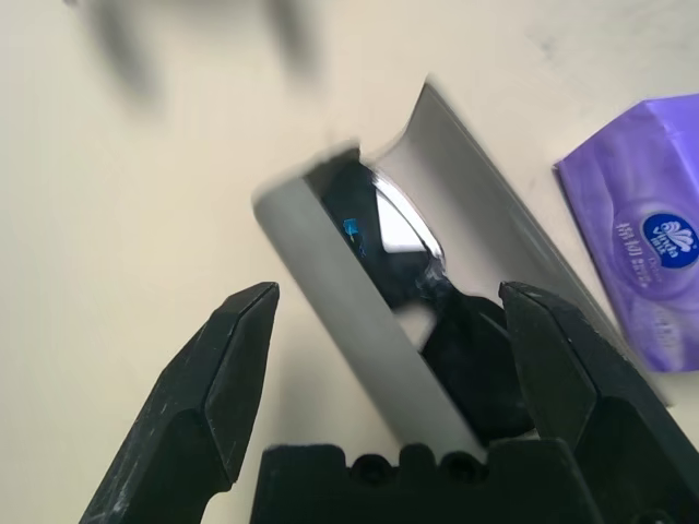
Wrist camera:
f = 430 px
Estimate how far from the lens the point at x=198, y=371 is.
0.084 metres

What distance separates the black sunglasses at x=383, y=234 from the camera?
0.197 metres

Which of the point at x=274, y=408 or the point at x=649, y=479 is the shorter distance from the camera?
The point at x=649, y=479

Q: distance between the black sunglasses at x=383, y=234 and the point at x=262, y=248?
0.055 metres

Could you tell me how far apart the point at x=69, y=243 and the point at x=198, y=371 really are?
0.124 metres

